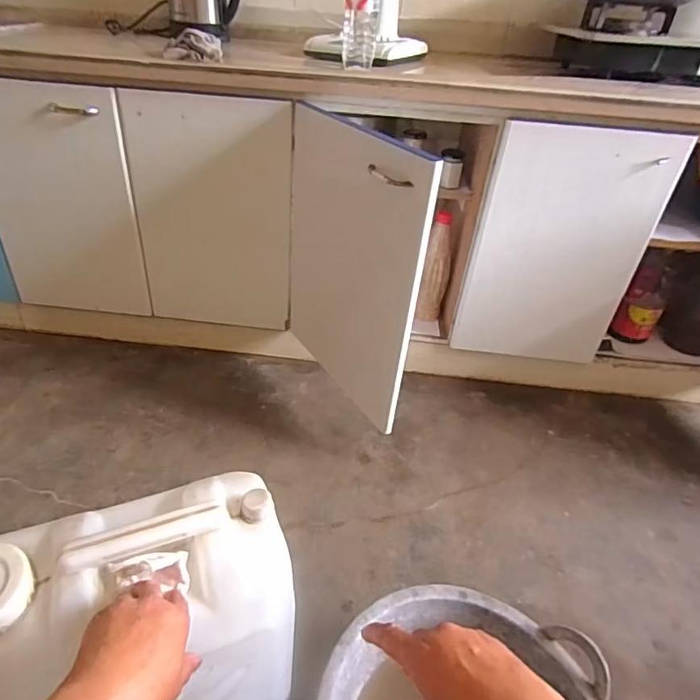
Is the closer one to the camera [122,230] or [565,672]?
[565,672]

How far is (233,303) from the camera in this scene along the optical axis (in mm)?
1287

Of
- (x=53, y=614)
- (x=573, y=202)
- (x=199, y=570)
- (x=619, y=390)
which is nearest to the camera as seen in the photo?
(x=53, y=614)

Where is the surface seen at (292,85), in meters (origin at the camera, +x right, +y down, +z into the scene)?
(-0.116, -0.526, 0.970)

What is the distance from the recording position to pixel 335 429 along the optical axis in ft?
3.883

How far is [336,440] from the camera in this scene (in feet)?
3.724

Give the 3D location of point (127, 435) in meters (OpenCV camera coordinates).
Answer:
(-0.508, 0.194, 1.108)

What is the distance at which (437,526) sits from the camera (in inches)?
40.15

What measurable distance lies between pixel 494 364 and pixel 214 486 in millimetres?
965

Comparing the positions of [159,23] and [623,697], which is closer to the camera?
[623,697]

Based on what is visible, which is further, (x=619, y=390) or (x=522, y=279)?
(x=619, y=390)

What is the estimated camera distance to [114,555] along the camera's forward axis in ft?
1.528

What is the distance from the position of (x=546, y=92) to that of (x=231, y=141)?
0.644 meters

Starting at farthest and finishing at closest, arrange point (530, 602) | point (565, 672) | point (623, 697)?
1. point (530, 602)
2. point (623, 697)
3. point (565, 672)

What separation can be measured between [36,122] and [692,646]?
1.615 meters

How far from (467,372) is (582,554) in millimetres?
500

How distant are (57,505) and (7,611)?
1.934 feet

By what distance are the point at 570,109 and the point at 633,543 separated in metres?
0.862

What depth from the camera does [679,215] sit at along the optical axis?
1.298 meters

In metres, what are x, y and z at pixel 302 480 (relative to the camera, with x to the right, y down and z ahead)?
(-0.102, 0.271, 1.044)

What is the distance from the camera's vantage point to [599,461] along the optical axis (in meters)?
1.196

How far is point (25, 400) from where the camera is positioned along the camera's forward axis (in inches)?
44.65

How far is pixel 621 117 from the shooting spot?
98.3cm
